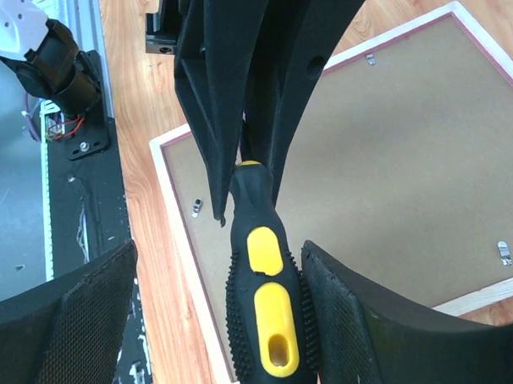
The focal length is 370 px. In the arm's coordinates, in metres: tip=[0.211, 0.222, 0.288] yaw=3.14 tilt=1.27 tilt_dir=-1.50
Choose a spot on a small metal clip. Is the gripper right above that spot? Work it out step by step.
Small metal clip: pixel (504, 249)
Spot straight below the gripper: (282, 311)
Error right in the image ~ 0.220 m
Error up in the image ~ 0.052 m
Image right, in the arm's axes = (cos(yaw), sin(yaw)) = (cos(3.14), sin(3.14)) = (-1.000, 0.002)
Image up, in the arm's axes = (-sin(yaw), cos(yaw)) = (-0.002, -1.000)
Move = error right * image right + error up * image up = 0.220 * (-1.000, 0.002) + 0.052 * (-0.002, -1.000) = (-0.220, -0.052) m
Target = tip + move = (0.211, 0.222) + (-0.220, -0.052) = (-0.009, 0.170) m
Distance to move = sqrt((-0.220)**2 + (-0.052)**2) = 0.226 m
Lined up (within 0.02 m)? 0.226 >= 0.02, so no
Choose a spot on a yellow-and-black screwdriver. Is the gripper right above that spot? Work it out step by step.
Yellow-and-black screwdriver: pixel (269, 304)
Spot straight below the gripper: (282, 311)
Error right in the image ~ 0.023 m, ignoring height (the point only appears left of the landing spot because of the viewpoint)
Error up in the image ~ -0.025 m
Image right, in the arm's axes = (cos(yaw), sin(yaw)) = (cos(3.14), sin(3.14)) = (-1.000, 0.002)
Image up, in the arm's axes = (-sin(yaw), cos(yaw)) = (-0.002, -1.000)
Move = error right * image right + error up * image up = 0.023 * (-1.000, 0.002) + (-0.025) * (-0.002, -1.000) = (-0.023, 0.025) m
Target = tip + move = (0.211, 0.222) + (-0.023, 0.025) = (0.188, 0.247) m
Distance to move = sqrt((-0.023)**2 + 0.025**2) = 0.034 m
Lined up (within 0.02 m)? 0.034 >= 0.02, so no
